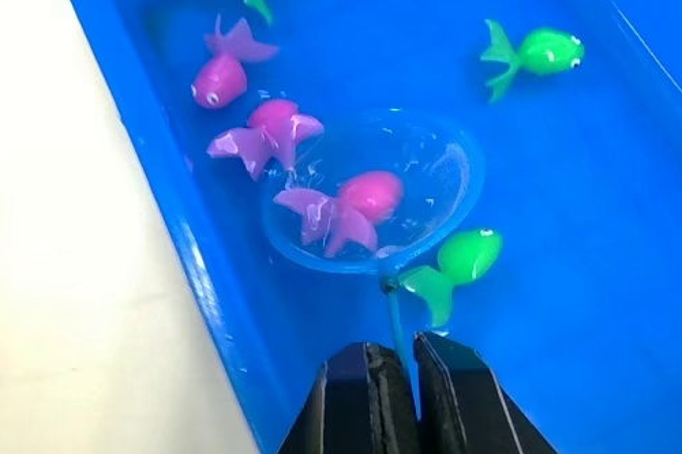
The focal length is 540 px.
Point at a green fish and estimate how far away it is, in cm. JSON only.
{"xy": [549, 51], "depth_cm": 19.7}
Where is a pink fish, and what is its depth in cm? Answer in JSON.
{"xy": [221, 81], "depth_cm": 19.8}
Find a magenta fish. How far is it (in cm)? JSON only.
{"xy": [370, 197], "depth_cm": 17.1}
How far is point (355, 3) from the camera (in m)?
0.218
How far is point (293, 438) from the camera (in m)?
0.067
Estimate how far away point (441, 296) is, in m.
0.165
